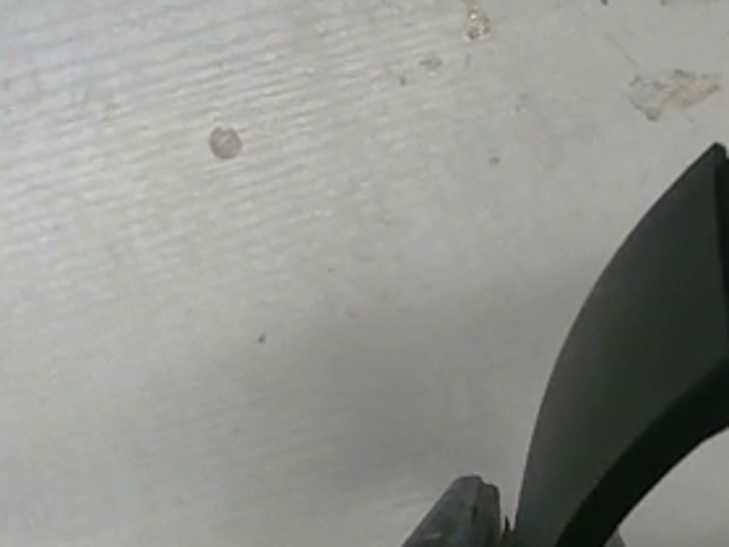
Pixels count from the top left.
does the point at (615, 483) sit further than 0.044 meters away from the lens Yes
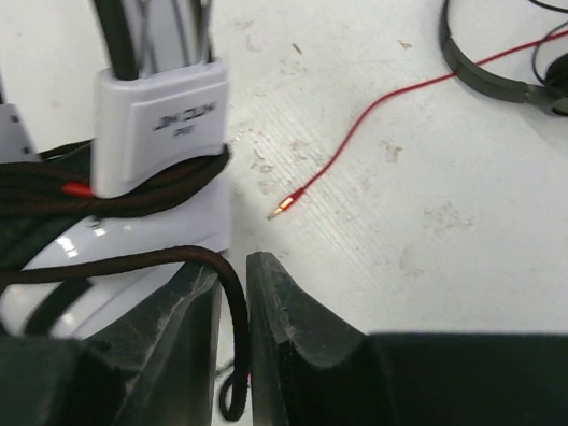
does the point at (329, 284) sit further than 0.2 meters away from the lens Yes
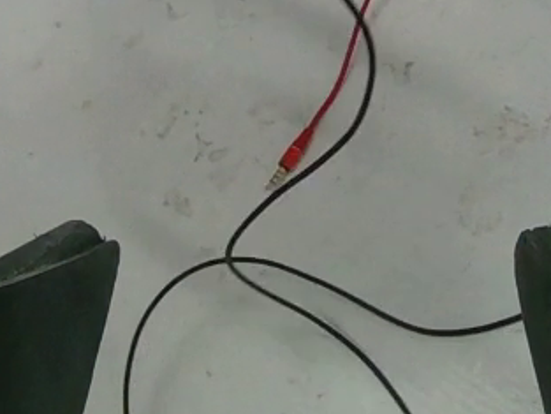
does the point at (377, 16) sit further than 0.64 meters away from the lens No
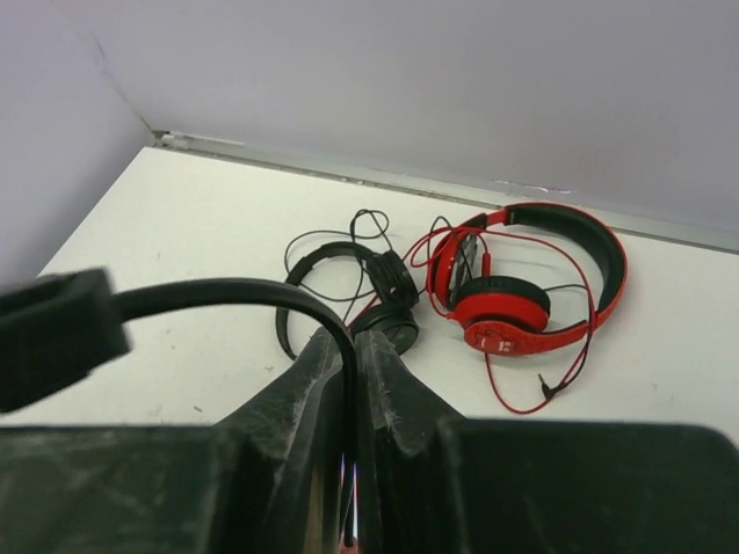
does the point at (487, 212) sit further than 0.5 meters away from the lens Yes
